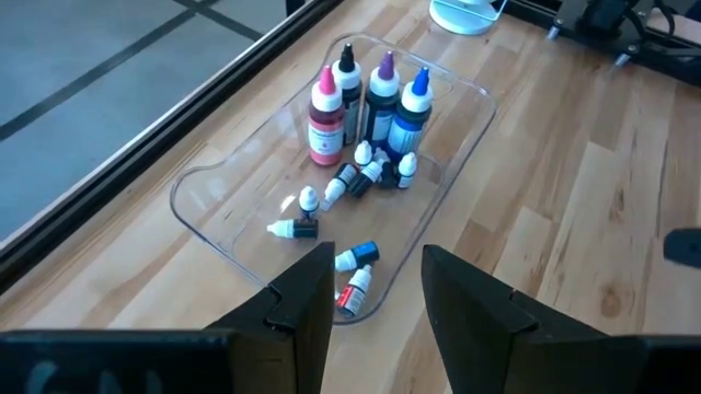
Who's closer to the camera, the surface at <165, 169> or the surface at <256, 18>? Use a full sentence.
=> Weighing the surface at <165, 169> against the surface at <256, 18> for camera distance, the nearer is the surface at <165, 169>.
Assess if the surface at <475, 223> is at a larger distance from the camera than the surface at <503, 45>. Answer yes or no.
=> no
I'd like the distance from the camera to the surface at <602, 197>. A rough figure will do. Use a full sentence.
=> The camera sees the surface at <602, 197> at a depth of 0.41 meters.
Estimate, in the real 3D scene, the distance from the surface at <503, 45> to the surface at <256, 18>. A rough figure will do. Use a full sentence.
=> The distance of the surface at <503, 45> from the surface at <256, 18> is about 1.78 meters.
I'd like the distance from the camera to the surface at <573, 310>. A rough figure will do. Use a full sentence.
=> The camera is separated from the surface at <573, 310> by 0.33 meters.
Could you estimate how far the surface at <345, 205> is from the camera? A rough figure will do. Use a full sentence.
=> Relative to the camera, the surface at <345, 205> sits at a depth of 0.38 meters.
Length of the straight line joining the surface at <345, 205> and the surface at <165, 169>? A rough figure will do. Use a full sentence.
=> Going straight from the surface at <345, 205> to the surface at <165, 169> covers 0.20 meters.
